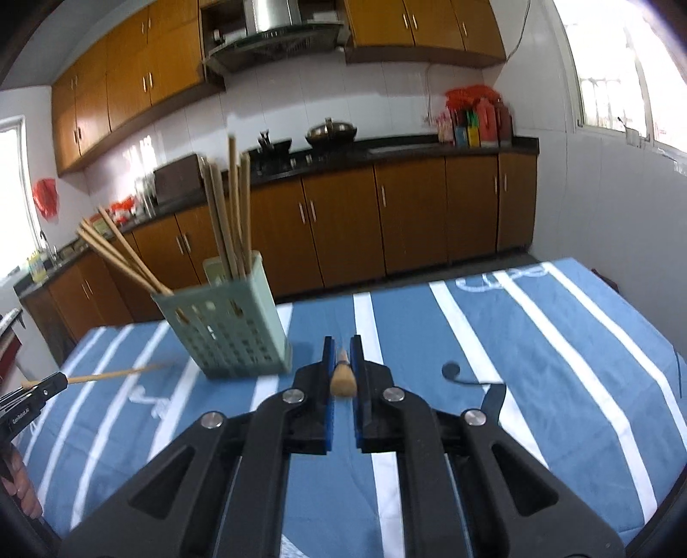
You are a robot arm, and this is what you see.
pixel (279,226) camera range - 5 feet
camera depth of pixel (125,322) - 5 feet
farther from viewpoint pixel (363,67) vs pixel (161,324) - pixel (363,67)
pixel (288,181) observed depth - 4 feet
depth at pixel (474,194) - 5 feet
